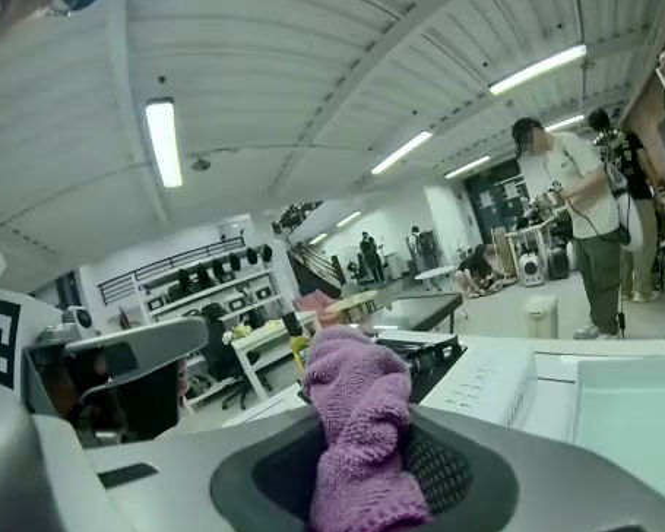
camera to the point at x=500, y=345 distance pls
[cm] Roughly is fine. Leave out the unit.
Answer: 25
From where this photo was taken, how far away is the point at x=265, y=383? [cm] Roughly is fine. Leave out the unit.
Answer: 268
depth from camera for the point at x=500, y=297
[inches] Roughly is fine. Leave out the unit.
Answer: 98
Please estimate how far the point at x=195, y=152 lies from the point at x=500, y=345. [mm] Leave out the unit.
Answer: 3210
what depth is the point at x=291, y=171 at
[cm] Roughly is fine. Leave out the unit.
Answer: 343
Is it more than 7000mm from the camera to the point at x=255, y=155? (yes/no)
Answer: No.
